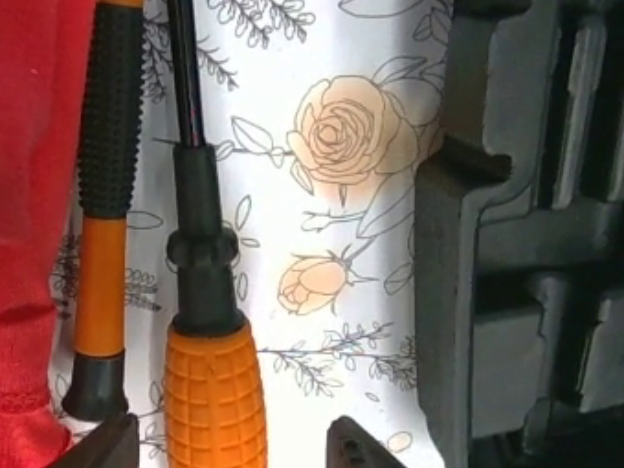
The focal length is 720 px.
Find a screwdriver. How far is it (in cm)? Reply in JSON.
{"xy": [109, 123], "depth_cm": 14.5}
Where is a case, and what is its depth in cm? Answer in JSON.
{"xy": [619, 221], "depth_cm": 19.0}
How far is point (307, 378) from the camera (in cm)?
20.2
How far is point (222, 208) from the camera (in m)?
0.17
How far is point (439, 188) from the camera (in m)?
0.16
